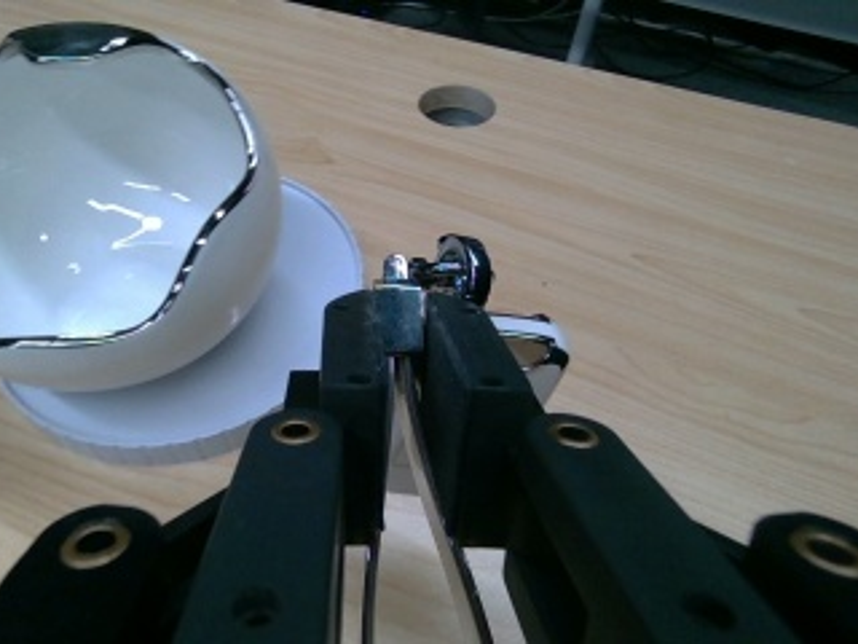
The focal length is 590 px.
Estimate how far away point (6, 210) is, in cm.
24.5
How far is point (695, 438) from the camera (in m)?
0.228
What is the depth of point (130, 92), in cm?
23.0
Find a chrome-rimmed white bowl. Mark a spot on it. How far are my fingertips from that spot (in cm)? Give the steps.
Where the fingertips would meet: at (399, 355), depth ≈ 11.2 cm
Chrome-rimmed white bowl: at (71, 213), depth ≈ 25.5 cm
Ahead = object depth - fingertip depth = 25.5 - 11.2 = 14.3 cm
Right of the fingertips ≈ -13.2 cm
Down from the fingertips ≈ -5.4 cm
Total distance = √(ahead² + right² + down²) = √(14.3² + (-13.2)² + (-5.4)²) = 20.2 cm
